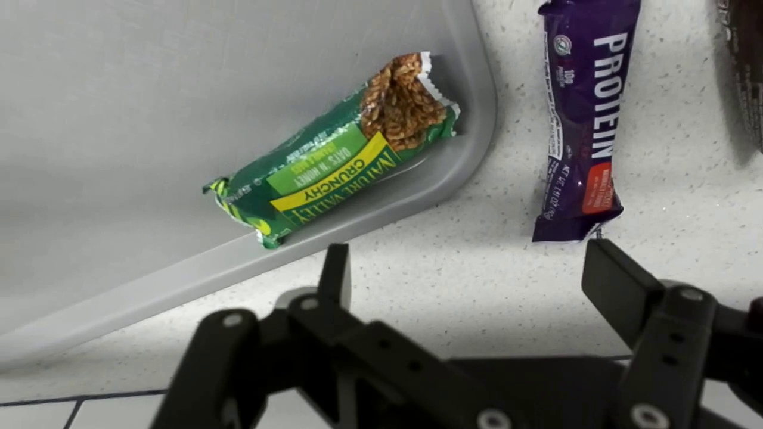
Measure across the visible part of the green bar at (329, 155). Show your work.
Real size ≈ 12.3 cm
Edges: (232, 217), (437, 88)
Size in pixels = √((437 − 232)² + (217 − 88)²) = 242 px
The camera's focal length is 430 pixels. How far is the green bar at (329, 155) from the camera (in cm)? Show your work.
Depth = focal length × real size ÷ size in pixels = 430 × 12.3 ÷ 242 = 21.9 cm
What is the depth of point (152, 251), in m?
0.261
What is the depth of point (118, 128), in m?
0.214
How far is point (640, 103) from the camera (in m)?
0.232
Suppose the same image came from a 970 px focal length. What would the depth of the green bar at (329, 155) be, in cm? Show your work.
Depth = focal length × real size ÷ size in pixels = 970 × 12.3 ÷ 242 = 49.3 cm
